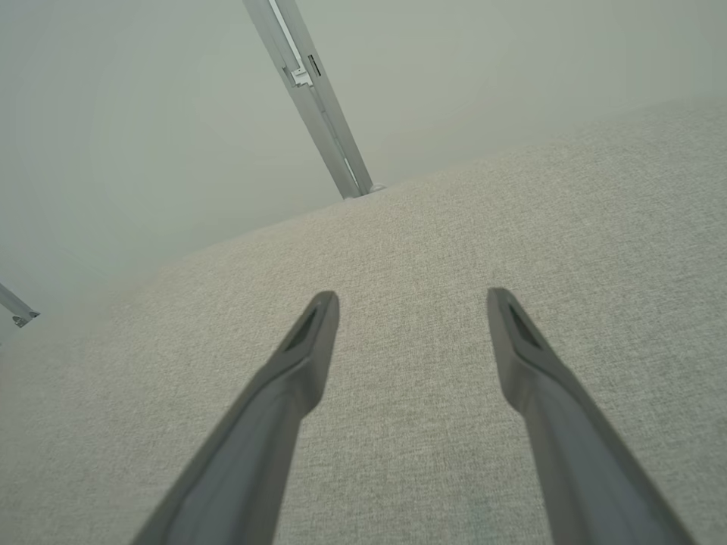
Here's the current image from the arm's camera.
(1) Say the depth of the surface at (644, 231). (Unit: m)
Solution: Maybe 0.227 m.
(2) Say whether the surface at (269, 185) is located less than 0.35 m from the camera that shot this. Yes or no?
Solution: No.
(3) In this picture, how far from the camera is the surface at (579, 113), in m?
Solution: It's about 0.646 m away.
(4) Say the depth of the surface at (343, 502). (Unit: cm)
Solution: It's about 18.2 cm away.
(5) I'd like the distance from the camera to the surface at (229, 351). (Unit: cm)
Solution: About 30.0 cm.
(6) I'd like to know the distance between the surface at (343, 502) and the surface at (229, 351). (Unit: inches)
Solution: My estimate is 6.2 in.
